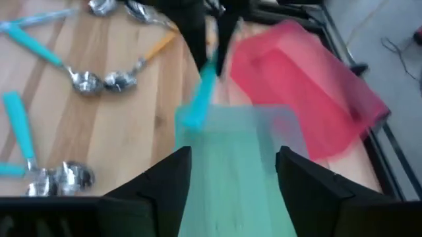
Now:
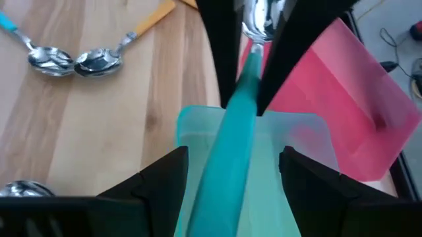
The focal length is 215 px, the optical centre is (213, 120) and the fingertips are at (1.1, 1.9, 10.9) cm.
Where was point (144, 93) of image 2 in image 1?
[153, 102]
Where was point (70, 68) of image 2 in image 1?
[100, 86]
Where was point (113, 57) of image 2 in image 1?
[130, 77]
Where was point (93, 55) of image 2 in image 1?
[115, 76]
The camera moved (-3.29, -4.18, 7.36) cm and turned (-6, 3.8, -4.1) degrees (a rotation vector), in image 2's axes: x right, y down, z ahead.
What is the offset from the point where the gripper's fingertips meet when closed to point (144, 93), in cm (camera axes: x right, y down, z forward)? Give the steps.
Same point in image 1: (153, 102)
Lens distortion: small
Without the rotation = (153, 102) rotated by (6, -3.8, 4.1) degrees = (139, 73)
Disparity in y = 73 - 93 = -20 px
Pixels from centre = 73 - 120 = -47 px
Depth = (focal length * move down - pixels from centre * move ahead) / disparity = (215 * (-4.18) - (-47) * 7.36) / (-20) = (-898.7 - (-345.92)) / (-20) = -552.78 / (-20) = 27.6 cm
Right of the camera ~ -9.0 cm
Down from the camera ~ -3.4 cm
From the fingertips = (right, down, depth) - fingertips = (-9.0, -3.4, 27.6) - (1.1, 1.9, 10.9) = (-10.1, -5.3, 16.7) cm
Between the fingers? no
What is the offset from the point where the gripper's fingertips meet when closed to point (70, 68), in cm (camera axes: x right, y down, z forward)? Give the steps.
Same point in image 1: (100, 86)
Lens distortion: small
Without the rotation = (100, 86) rotated by (6, -3.8, 4.1) degrees = (82, 52)
Disparity in y = 52 - 68 = -16 px
Pixels from centre = 52 - 120 = -68 px
Depth = (focal length * move down - pixels from centre * move ahead) / disparity = (215 * (-4.18) - (-68) * 7.36) / (-16) = (-898.7 - (-500.48)) / (-16) = -398.22 / (-16) = 24.9 cm
Right of the camera ~ -16.8 cm
Down from the camera ~ -6.0 cm
From the fingertips = (right, down, depth) - fingertips = (-16.8, -6.0, 24.9) - (1.1, 1.9, 10.9) = (-17.9, -7.9, 14.0) cm
Between the fingers? no
